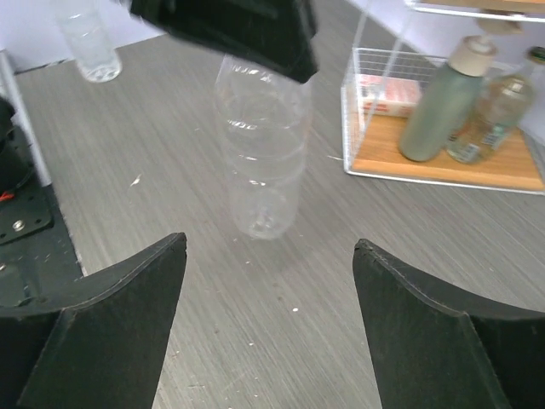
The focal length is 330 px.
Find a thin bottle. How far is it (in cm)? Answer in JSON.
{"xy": [78, 19], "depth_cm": 48.2}
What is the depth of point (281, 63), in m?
0.16
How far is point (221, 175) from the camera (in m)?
0.48
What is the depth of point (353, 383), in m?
0.34
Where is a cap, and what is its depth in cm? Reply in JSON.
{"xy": [472, 59], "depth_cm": 37.6}
